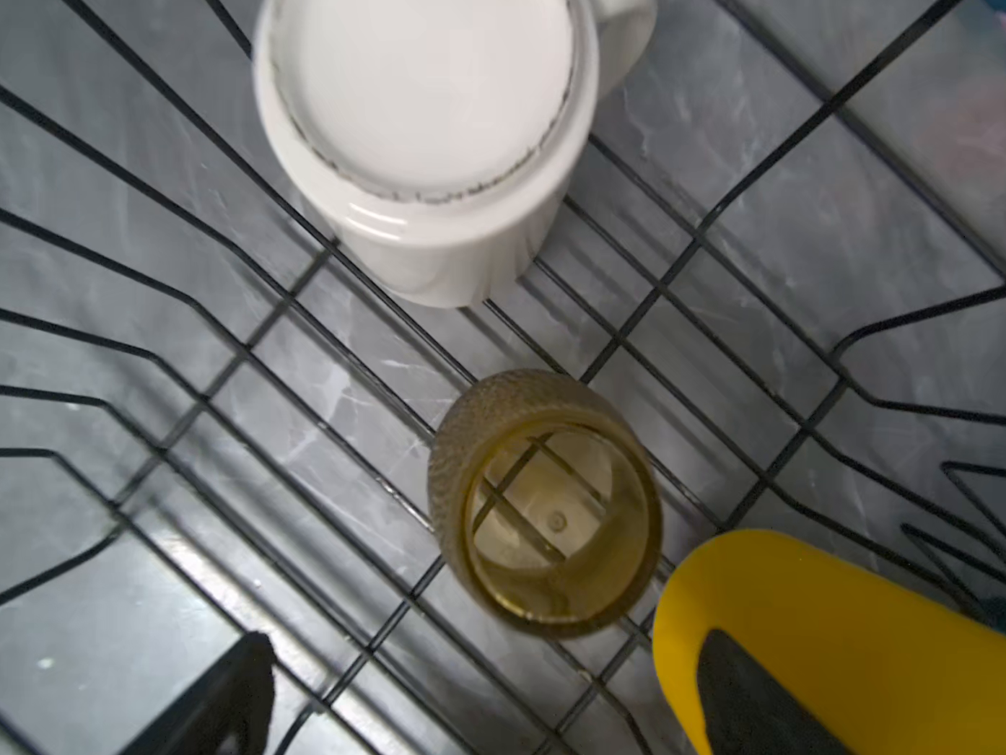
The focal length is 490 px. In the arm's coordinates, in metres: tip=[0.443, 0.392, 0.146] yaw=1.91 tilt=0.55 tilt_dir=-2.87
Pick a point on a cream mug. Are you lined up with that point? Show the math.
Cream mug: at (432, 73)
Spot straight below the gripper: (462, 530)
Offset right in the picture ≈ -0.011 m
Offset up in the picture ≈ 0.116 m
Picture right, in the arm's axes = (cos(yaw), sin(yaw)) = (cos(1.91), sin(1.91)) = (-0.333, 0.943)
Picture up, in the arm's axes = (-sin(yaw), cos(yaw)) = (-0.943, -0.333)
Move = offset right × picture right + offset up × picture up = -0.011 × (-0.333, 0.943) + 0.116 × (-0.943, -0.333) = (-0.106, -0.049) m
Target = tip + move = (0.443, 0.392) + (-0.106, -0.049) = (0.337, 0.343) m
Length of the move = √((-0.106)² + (-0.049)²) = 0.117 m
Lined up (within 0.02 m)? 0.117 ≥ 0.02, so no
